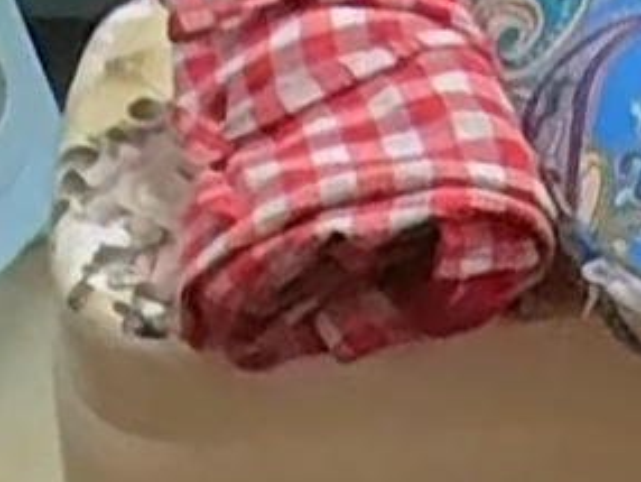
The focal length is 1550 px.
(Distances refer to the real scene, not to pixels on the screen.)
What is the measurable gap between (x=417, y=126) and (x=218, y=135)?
0.077 meters

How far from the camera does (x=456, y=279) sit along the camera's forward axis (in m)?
0.458

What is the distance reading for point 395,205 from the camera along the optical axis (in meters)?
0.452

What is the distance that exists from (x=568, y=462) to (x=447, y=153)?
12.5 cm

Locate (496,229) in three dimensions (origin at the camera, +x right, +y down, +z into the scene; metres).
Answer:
(0.052, -0.003, 0.456)

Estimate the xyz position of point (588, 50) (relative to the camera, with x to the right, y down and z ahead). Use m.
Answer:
(0.086, -0.061, 0.505)

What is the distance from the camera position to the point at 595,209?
18.26 inches

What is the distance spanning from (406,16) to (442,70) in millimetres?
30

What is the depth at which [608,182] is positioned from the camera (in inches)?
18.25

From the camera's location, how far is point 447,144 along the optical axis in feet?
1.551

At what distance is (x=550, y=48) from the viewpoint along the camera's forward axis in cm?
51.8

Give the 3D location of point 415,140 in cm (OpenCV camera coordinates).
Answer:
(2.9, -3.1, 47.6)

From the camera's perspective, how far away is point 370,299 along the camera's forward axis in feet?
1.598

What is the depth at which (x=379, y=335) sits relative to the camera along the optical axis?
1.579 feet

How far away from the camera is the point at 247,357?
493mm

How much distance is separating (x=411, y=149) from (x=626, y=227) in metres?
0.070
